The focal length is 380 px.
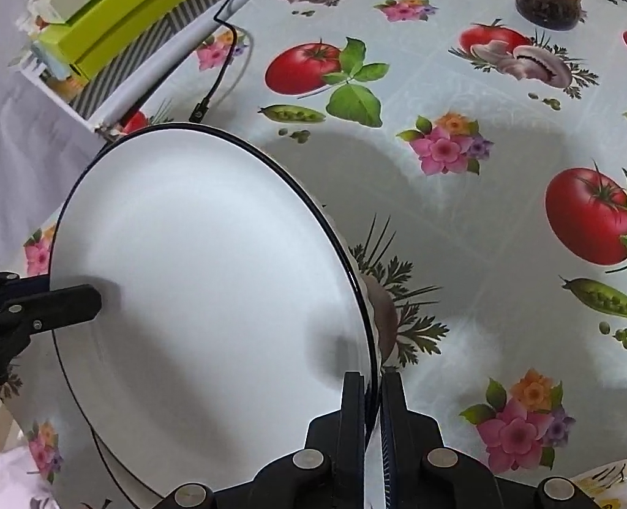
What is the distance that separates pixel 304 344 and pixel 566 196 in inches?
7.17

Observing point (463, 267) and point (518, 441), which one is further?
point (463, 267)

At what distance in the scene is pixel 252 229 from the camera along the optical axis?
14.6 cm

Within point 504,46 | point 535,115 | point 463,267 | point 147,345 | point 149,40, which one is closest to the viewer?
point 147,345

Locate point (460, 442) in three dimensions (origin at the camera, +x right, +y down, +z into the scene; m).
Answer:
(0.072, 0.094, 0.161)

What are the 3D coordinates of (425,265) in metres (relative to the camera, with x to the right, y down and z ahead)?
(0.061, 0.006, 0.201)

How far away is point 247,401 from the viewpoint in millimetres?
155

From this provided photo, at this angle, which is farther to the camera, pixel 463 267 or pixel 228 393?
pixel 463 267

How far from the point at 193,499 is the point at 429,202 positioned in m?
0.20

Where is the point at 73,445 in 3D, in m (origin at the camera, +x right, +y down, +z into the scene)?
(-0.192, 0.139, 0.220)

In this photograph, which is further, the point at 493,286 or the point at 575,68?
the point at 575,68

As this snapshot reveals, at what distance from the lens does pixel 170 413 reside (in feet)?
0.55

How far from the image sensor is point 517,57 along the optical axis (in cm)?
24.6

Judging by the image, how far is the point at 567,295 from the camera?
173 mm

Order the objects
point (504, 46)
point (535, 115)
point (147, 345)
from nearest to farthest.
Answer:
1. point (147, 345)
2. point (535, 115)
3. point (504, 46)

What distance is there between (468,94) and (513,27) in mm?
117

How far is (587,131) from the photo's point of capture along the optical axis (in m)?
0.21

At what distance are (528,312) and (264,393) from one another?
0.462 ft

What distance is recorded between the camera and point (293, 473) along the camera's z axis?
2.74 inches

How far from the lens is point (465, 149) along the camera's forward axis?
0.22m

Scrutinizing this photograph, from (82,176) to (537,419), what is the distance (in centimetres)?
25.2

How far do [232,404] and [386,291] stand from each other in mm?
100

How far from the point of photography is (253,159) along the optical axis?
0.416ft
